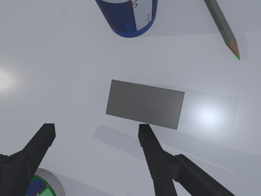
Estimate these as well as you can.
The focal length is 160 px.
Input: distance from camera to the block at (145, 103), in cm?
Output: Close to 13.5 cm.
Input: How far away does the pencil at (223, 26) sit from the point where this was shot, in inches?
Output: Estimated at 5.9 in.
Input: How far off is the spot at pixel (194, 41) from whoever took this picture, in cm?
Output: Its depth is about 16.2 cm.
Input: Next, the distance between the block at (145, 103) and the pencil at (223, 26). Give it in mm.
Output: approx 98 mm
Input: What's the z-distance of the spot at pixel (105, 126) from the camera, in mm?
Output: The spot at pixel (105, 126) sits about 173 mm away.
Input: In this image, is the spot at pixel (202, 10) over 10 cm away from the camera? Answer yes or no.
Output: yes
